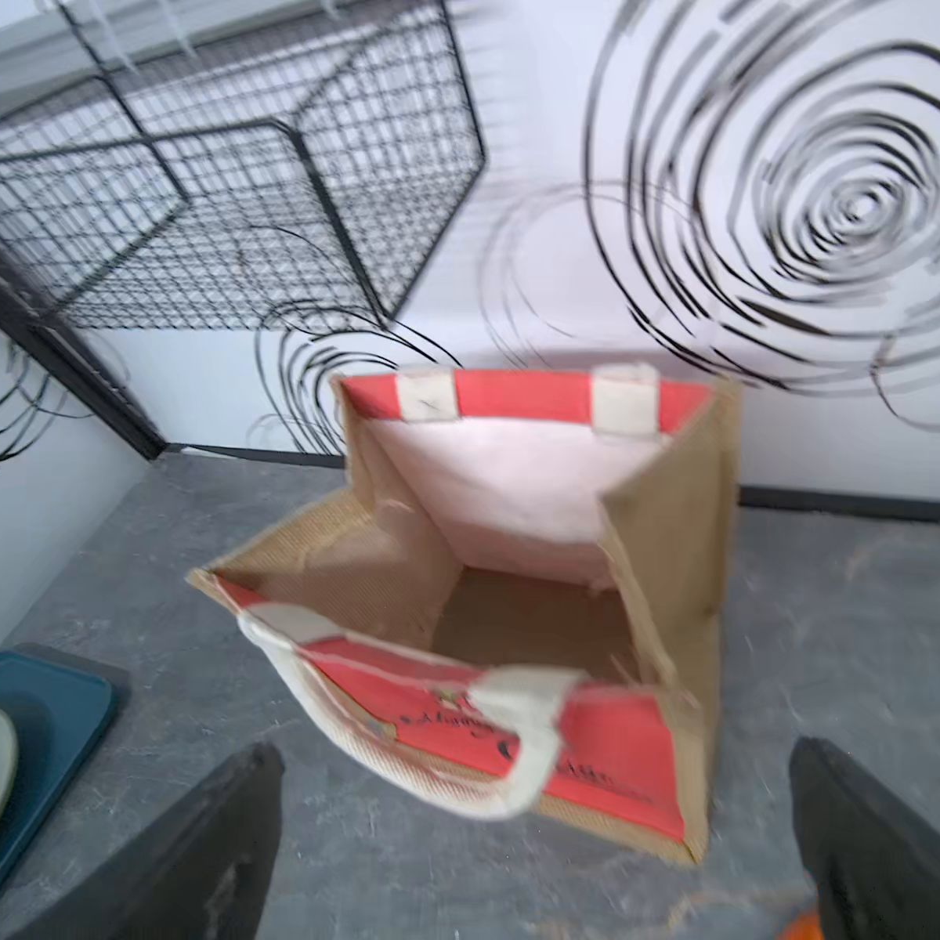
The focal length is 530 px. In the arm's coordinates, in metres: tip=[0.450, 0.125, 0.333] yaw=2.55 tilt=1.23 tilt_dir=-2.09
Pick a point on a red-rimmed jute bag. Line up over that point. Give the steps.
Red-rimmed jute bag: at (477, 612)
Going straight down, the gripper lands at: (642, 935)
Gap right in the image ≈ -0.121 m
Gap up in the image ≈ 0.208 m
Image right, in the arm's axes = (cos(yaw), sin(yaw)) = (cos(2.55), sin(2.55)) = (-0.830, 0.558)
Image up, in the arm's axes = (-sin(yaw), cos(yaw)) = (-0.558, -0.830)
Move = gap right × image right + gap up × image up = -0.121 × (-0.830, 0.558) + 0.208 × (-0.558, -0.830) = (-0.016, -0.240) m
New position = tip + move = (0.450, 0.125) + (-0.016, -0.240) = (0.434, -0.115) m
Length of the move = √((-0.016)² + (-0.240)²) = 0.241 m
Lined up to begin with (within 0.02 m)? 0.241 ≥ 0.02, so no
